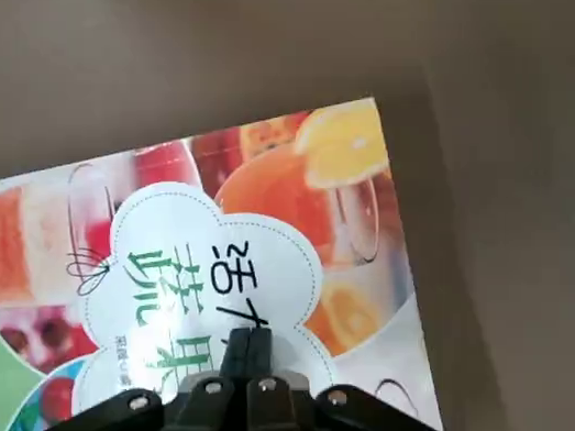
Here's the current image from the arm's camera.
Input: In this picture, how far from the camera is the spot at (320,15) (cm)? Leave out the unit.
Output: 21.8
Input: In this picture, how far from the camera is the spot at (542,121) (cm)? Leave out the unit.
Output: 20.0
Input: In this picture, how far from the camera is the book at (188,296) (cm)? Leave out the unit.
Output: 16.0
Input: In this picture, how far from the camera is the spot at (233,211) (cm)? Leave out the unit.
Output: 15.9
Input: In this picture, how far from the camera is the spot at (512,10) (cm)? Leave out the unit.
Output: 20.5
